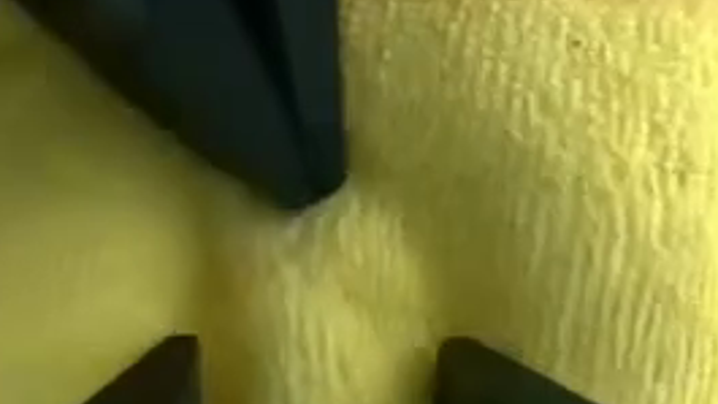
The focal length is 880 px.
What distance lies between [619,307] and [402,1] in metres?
0.045

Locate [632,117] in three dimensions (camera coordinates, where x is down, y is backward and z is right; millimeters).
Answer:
(-10, -110, 32)

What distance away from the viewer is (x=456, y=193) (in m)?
0.110

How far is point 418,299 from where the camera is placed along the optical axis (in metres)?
0.112

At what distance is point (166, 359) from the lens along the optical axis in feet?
0.312

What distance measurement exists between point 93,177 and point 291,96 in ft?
0.095

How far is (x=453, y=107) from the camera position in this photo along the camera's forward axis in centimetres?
11.0

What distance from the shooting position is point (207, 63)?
0.095 m

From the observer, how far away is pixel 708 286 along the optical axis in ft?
0.364

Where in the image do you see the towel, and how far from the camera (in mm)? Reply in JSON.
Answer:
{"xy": [318, 294], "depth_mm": 110}

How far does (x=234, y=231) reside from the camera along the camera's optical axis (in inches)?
4.44

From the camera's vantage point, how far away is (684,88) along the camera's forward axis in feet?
0.367

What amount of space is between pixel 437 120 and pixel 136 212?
0.131 ft

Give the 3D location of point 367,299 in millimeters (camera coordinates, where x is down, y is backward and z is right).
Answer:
(12, -110, 1)
